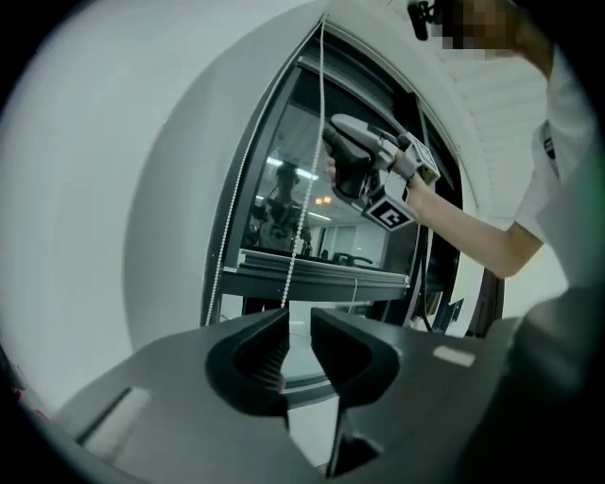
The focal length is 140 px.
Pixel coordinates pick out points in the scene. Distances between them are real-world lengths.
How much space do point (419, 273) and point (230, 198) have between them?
0.799 metres

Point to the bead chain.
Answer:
[304, 207]

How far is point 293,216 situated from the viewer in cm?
38.0

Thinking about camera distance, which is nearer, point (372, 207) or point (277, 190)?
point (372, 207)

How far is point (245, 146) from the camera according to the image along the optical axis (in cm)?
28.1

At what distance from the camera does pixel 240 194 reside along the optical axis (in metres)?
0.292

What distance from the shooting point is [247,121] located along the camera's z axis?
0.897 feet

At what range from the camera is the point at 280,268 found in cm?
34.9

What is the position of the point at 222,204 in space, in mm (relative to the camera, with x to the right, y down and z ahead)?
(-165, -74, 271)

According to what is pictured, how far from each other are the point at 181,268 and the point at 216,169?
22.5 cm

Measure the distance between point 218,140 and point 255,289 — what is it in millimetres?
362

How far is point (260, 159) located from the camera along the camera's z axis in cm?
30.3

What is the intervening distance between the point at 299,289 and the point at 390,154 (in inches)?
14.00

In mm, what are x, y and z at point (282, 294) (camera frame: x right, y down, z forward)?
(-50, 140, 350)

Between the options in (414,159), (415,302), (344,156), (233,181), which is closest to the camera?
(414,159)

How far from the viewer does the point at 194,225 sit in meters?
0.254

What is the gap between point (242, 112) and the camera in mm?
265

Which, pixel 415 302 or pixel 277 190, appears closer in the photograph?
pixel 277 190

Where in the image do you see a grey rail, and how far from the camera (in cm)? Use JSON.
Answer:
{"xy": [321, 274], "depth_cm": 40.4}
